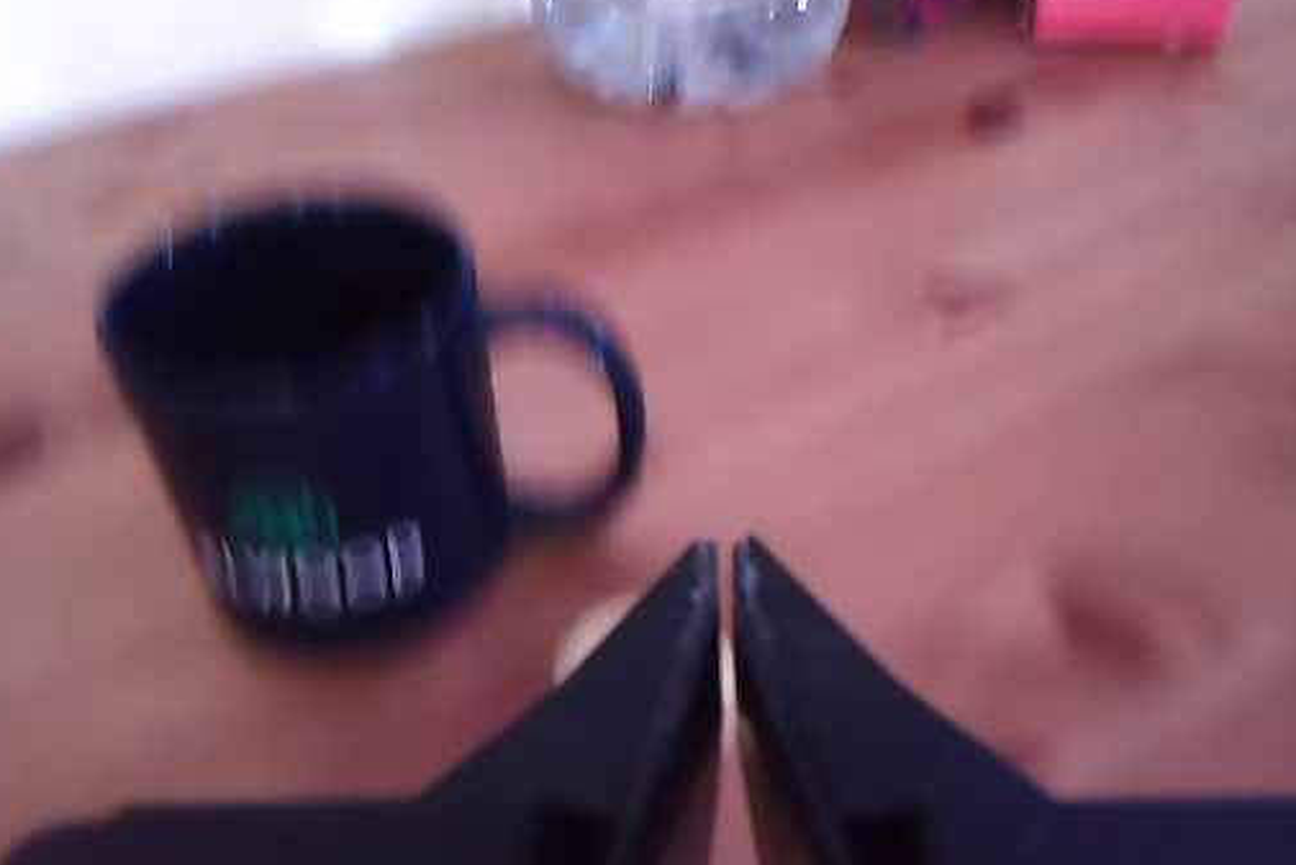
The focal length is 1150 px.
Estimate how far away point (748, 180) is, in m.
0.48
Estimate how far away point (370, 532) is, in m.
0.26
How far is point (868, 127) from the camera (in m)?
0.51
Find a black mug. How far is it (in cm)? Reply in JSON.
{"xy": [298, 347], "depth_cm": 30.9}
